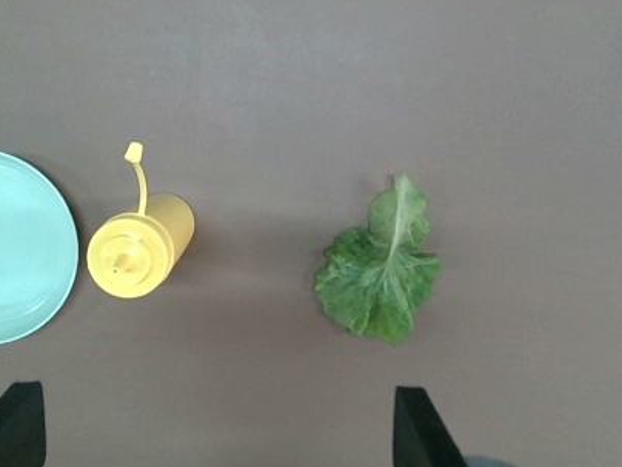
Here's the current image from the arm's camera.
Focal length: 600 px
Question: Loading items starting from the right side of the image, is the yellow squeeze bottle at pixel [131, 255] loaded after or before the green lettuce leaf?
Answer: after

Question: If the yellow squeeze bottle at pixel [131, 255] stays put and the green lettuce leaf is nudged so they touch, which way is the green lettuce leaf nudged, right or left, as the camera sees it?
Answer: left

